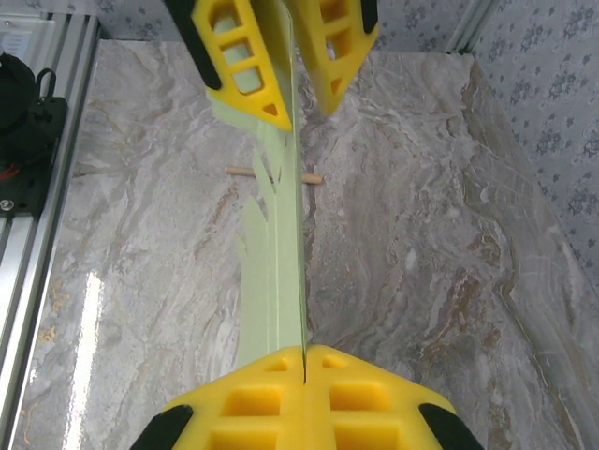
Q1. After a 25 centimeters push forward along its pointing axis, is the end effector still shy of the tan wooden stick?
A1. Yes.

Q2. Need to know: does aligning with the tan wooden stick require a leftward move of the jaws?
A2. No.

